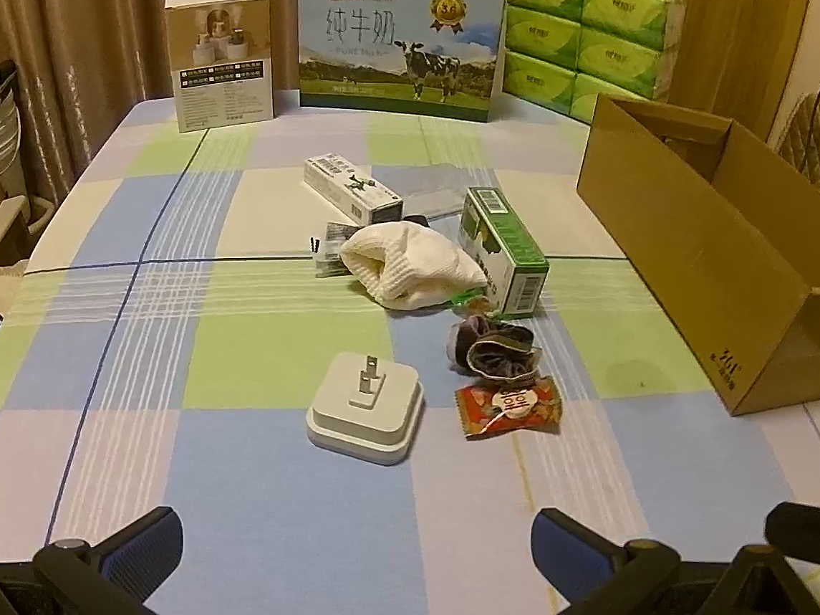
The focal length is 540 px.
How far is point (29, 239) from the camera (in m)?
1.32
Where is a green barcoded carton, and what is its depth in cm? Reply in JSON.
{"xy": [503, 250], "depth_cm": 39.0}
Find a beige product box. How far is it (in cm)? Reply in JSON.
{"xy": [220, 60], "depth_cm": 57.9}
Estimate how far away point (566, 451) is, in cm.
32.9
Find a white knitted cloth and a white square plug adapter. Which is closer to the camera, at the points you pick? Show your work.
White knitted cloth: at (409, 268), depth ≈ 38.7 cm
White square plug adapter: at (366, 409), depth ≈ 31.4 cm
Compare the depths: 31.4 < 38.7
Answer: white square plug adapter
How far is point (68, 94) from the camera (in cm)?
130.8
